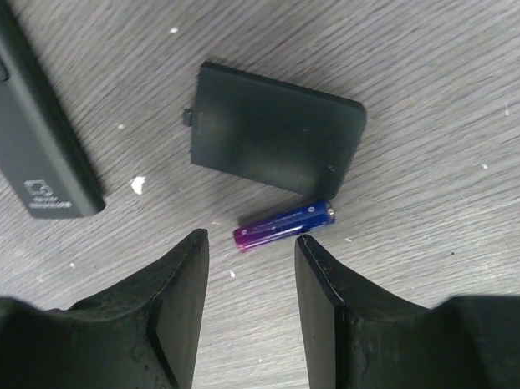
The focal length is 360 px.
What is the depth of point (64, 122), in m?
0.14
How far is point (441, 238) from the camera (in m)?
0.14
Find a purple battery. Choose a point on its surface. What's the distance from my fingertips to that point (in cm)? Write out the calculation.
Where the fingertips would meet: at (251, 242), depth ~ 14.9 cm
Purple battery: at (292, 223), depth ~ 14.2 cm
Ahead = object depth - fingertip depth = 14.2 - 14.9 = -0.7 cm
Right of the fingertips ~ 1.6 cm
Down from the fingertips ~ -0.8 cm
Total distance = sqrt(ahead**2 + right**2 + down**2) = sqrt((-0.7)**2 + 1.6**2 + (-0.8)**2) = 1.9 cm
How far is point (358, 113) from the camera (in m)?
0.11
